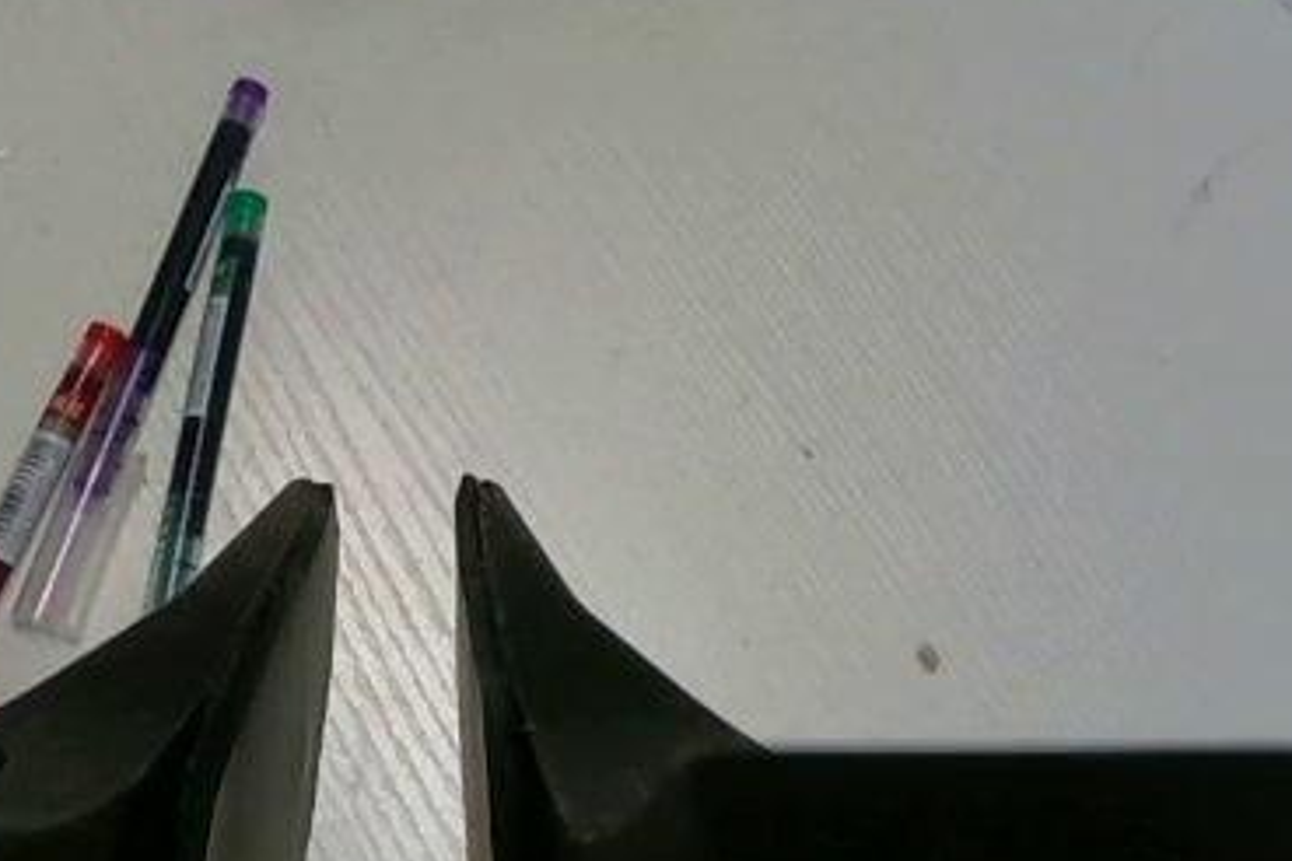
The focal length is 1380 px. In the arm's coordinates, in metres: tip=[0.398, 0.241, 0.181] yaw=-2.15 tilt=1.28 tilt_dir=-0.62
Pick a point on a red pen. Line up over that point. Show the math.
Red pen: at (15, 537)
Spot straight below the gripper: (312, 721)
Error right in the picture: about -0.067 m
Error up in the picture: about 0.036 m
Picture right, in the arm's axes = (cos(yaw), sin(yaw)) = (cos(-2.15), sin(-2.15)) = (-0.547, -0.837)
Picture up, in the arm's axes = (-sin(yaw), cos(yaw)) = (0.837, -0.547)
Move = error right * picture right + error up * picture up = -0.067 * (-0.547, -0.837) + 0.036 * (0.837, -0.547) = (0.067, 0.036) m
Target = tip + move = (0.398, 0.241) + (0.067, 0.036) = (0.465, 0.277) m
Length of the move = sqrt(0.067^2 + 0.036^2) = 0.076 m
Already lined up (within 0.02 m)? 0.076 >= 0.02, so no
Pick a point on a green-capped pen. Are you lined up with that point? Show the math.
Green-capped pen: at (208, 397)
Spot straight below the gripper: (312, 721)
Error right in the picture: about -0.027 m
Error up in the picture: about 0.069 m
Picture right, in the arm's axes = (cos(yaw), sin(yaw)) = (cos(-2.15), sin(-2.15)) = (-0.547, -0.837)
Picture up, in the arm's axes = (-sin(yaw), cos(yaw)) = (0.837, -0.547)
Move = error right * picture right + error up * picture up = -0.027 * (-0.547, -0.837) + 0.069 * (0.837, -0.547) = (0.073, -0.015) m
Target = tip + move = (0.398, 0.241) + (0.073, -0.015) = (0.471, 0.226) m
Length of the move = sqrt(0.073^2 + (-0.015)^2) = 0.075 m
Lined up (within 0.02 m)? 0.075 >= 0.02, so no
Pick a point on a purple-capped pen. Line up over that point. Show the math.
Purple-capped pen: at (148, 344)
Spot straight below the gripper: (312, 721)
Error right in the picture: about -0.042 m
Error up in the picture: about 0.082 m
Picture right, in the arm's axes = (cos(yaw), sin(yaw)) = (cos(-2.15), sin(-2.15)) = (-0.547, -0.837)
Picture up, in the arm's axes = (-sin(yaw), cos(yaw)) = (0.837, -0.547)
Move = error right * picture right + error up * picture up = -0.042 * (-0.547, -0.837) + 0.082 * (0.837, -0.547) = (0.092, -0.010) m
Target = tip + move = (0.398, 0.241) + (0.092, -0.010) = (0.490, 0.231) m
Length of the move = sqrt(0.092^2 + (-0.010)^2) = 0.093 m
Already lined up (within 0.02 m)? 0.093 >= 0.02, so no
